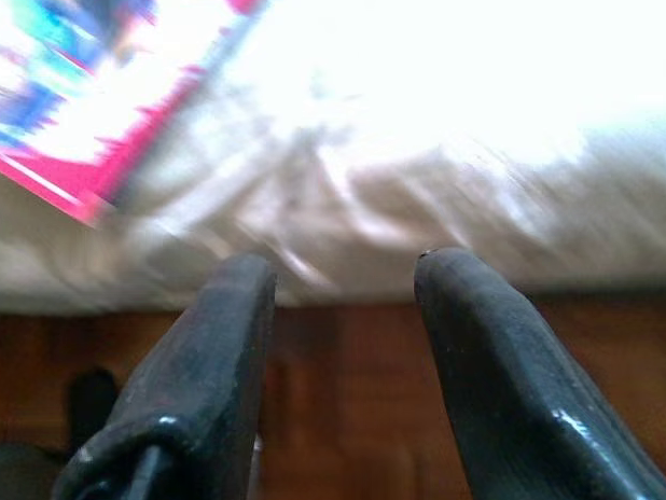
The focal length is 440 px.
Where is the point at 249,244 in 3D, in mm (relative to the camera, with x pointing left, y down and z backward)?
(59, -4, -304)

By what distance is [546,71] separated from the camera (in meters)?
0.283

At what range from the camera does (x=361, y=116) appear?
28.1cm

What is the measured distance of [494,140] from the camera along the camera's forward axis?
0.936ft

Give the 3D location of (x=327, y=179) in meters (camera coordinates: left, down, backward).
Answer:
(0.005, -0.048, -0.291)

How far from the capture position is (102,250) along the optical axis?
0.296 metres

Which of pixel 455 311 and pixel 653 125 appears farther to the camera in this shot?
pixel 653 125

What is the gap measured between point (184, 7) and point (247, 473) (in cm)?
28.3

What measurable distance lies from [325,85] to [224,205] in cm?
10.3

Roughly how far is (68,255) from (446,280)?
0.302 meters

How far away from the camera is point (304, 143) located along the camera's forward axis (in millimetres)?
281

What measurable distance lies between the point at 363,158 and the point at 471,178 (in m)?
0.074

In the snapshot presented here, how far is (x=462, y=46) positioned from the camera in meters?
0.284

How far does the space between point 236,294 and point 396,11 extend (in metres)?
0.276

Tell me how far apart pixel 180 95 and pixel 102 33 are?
0.192ft

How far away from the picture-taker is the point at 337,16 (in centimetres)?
28.3

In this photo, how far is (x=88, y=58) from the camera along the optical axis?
0.851 ft

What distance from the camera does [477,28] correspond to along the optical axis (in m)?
0.286

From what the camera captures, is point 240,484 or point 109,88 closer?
point 240,484

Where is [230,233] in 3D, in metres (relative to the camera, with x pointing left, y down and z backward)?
(0.072, -0.011, -0.298)

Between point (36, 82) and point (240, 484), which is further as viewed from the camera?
point (36, 82)
